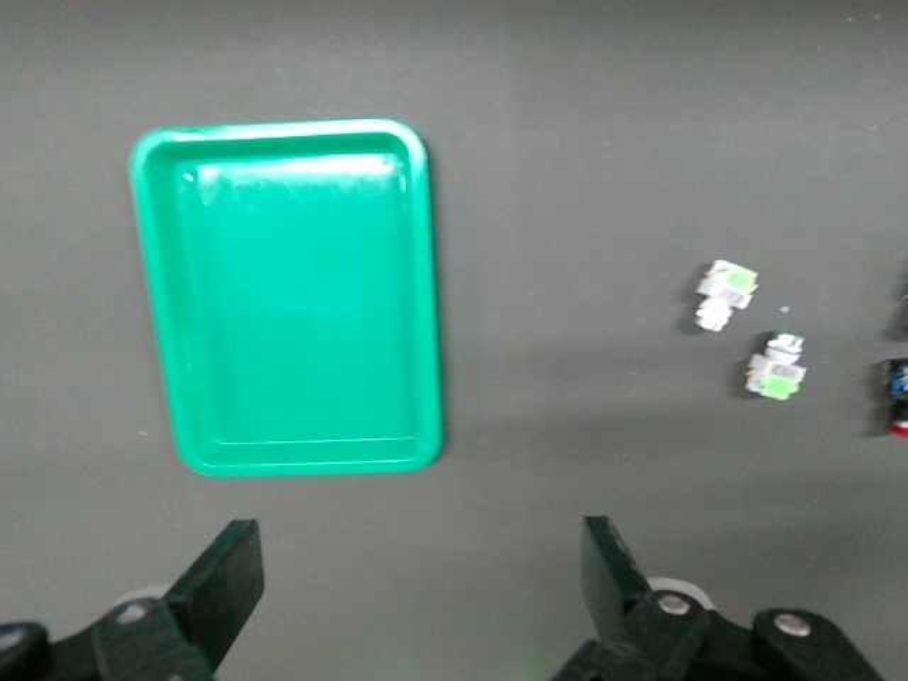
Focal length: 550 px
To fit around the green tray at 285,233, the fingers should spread 26.5 centimeters.
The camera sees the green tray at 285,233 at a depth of 52.5 centimeters.
